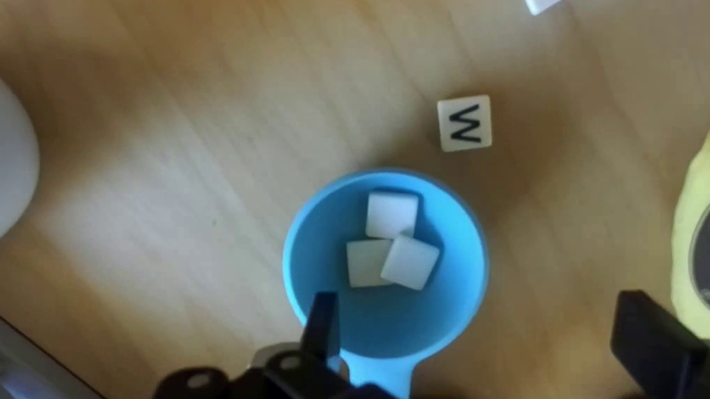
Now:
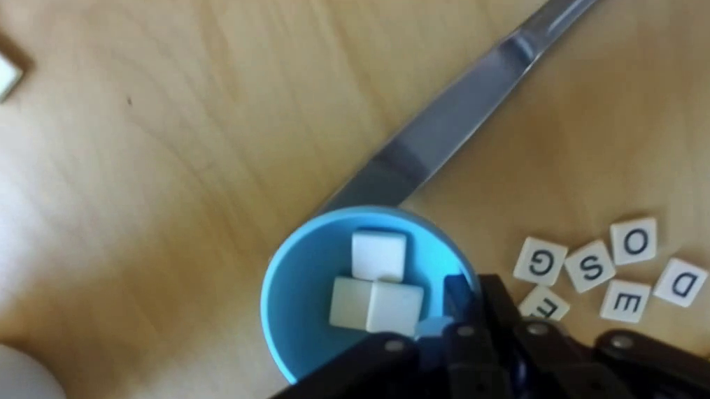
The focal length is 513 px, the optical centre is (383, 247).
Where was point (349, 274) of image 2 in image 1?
moved
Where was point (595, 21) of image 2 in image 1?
out of view
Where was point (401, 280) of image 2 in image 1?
moved
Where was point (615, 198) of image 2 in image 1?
out of view
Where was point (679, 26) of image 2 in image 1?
out of view
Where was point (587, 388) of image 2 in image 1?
on the gripper
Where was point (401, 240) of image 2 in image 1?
moved
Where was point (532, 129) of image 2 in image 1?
out of view
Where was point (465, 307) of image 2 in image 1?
on the gripper
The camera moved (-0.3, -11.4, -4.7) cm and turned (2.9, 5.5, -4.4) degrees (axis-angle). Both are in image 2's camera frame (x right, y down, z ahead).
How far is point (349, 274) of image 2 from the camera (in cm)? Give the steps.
Same point in image 1: it moved, so can't triangulate
Depth by eye ~ 19.2 cm
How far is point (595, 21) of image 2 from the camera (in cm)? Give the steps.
Same point in image 1: out of view, so can't triangulate
Depth by eye ~ 19.7 cm
